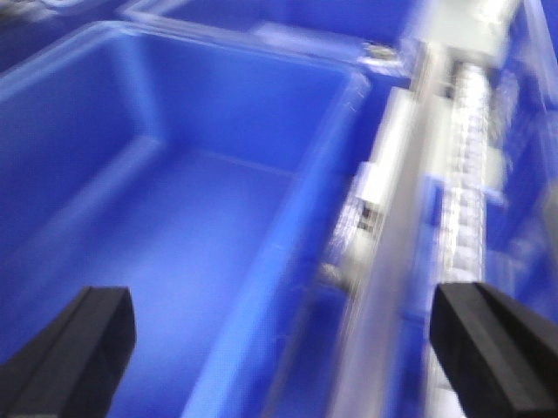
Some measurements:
[request] the roller track @ (466, 174) further than 26 centimeters from cam
Answer yes or no.
[reply] Yes.
[request] How far away does point (252, 357) sit from the point where this was shot?
[reply] 23.3 centimeters.
[request] Depth estimate for point (108, 137), please.
[reply] 54.9 centimeters.
[request] Check which of point (348, 28) and point (169, 185) is farther from the camera.
[reply] Point (348, 28).
[request] When you look at this photo, can you tell me which of the two, point (470, 277) or point (183, 142), is positioned farther away from the camera that took it?
[reply] Point (183, 142).
[request] What depth would a depth sensor at the camera report for point (57, 134)?
[reply] 46.7 centimeters.
